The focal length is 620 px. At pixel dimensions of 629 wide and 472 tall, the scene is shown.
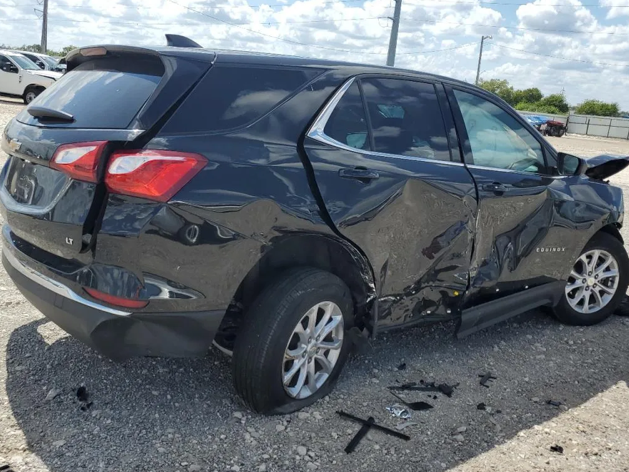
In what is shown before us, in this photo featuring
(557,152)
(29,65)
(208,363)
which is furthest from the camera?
(29,65)

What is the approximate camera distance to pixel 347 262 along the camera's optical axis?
11.2 feet

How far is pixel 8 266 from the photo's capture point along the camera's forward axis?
324cm

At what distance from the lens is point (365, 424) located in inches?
131

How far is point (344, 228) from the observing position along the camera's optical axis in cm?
321

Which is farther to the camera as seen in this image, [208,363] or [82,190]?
[208,363]

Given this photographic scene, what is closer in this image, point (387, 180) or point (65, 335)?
point (387, 180)

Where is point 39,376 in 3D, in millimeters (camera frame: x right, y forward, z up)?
(-1553, 3480, -791)

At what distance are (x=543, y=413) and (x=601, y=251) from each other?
192cm

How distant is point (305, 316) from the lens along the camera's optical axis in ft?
10.5

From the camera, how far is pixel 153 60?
3.00 m

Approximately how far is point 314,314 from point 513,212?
5.66ft

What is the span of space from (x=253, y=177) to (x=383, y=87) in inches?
45.6

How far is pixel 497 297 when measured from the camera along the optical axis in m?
4.30

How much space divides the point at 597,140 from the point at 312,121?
177 feet

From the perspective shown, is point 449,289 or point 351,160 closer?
point 351,160

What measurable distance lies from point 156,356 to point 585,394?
2.73 metres

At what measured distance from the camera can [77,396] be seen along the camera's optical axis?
331cm

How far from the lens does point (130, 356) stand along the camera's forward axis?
9.16 ft

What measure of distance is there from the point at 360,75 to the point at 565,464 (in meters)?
2.31

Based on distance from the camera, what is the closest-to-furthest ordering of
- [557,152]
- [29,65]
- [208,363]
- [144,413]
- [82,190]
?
[82,190] < [144,413] < [208,363] < [557,152] < [29,65]

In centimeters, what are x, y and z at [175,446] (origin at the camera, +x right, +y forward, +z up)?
(-67, 298, -101)

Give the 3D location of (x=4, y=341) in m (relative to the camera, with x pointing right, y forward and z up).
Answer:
(-1.94, 3.85, -0.66)
